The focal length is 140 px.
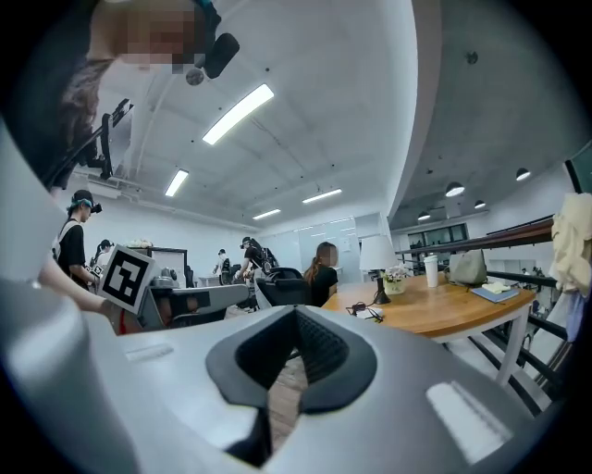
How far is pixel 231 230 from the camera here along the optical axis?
5.39m

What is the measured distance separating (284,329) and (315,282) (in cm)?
118.6

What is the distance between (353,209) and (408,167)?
287.5 cm

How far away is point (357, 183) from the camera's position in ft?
14.33

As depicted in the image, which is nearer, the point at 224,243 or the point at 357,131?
the point at 357,131

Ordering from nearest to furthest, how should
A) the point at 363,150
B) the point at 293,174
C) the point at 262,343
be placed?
the point at 262,343, the point at 363,150, the point at 293,174

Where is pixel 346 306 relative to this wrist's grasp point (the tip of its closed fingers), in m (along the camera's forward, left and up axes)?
(0.594, -0.287, -0.331)

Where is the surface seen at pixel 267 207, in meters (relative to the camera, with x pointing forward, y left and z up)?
(5.668, 1.156, 1.218)

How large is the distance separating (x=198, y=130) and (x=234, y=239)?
13.283ft

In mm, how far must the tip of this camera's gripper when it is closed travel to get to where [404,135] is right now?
2167

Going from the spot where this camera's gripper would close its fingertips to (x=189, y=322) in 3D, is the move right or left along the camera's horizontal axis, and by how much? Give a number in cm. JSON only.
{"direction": "left", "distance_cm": 12.9}

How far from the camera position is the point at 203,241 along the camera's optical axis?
4.38m

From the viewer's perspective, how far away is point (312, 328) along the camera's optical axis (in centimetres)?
8.4

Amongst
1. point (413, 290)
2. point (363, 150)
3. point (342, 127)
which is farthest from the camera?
point (363, 150)

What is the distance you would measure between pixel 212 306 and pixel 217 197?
18.582ft

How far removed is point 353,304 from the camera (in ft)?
2.35

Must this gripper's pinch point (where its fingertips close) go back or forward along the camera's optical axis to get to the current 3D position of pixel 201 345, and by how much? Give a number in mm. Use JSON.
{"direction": "back", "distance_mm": 65}

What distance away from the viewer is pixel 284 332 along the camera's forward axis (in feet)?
0.29

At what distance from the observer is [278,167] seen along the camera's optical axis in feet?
12.17

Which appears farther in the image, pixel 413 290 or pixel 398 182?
pixel 398 182

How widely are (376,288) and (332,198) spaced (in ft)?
14.34

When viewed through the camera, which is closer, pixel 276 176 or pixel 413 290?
pixel 413 290

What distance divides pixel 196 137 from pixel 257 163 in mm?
1641

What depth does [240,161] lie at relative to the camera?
327.8cm

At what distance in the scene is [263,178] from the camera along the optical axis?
4.09m

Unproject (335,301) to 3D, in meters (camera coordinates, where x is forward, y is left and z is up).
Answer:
(0.836, -0.255, -0.413)

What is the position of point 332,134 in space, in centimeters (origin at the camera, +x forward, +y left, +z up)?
(270.5, -83.6, 232.6)
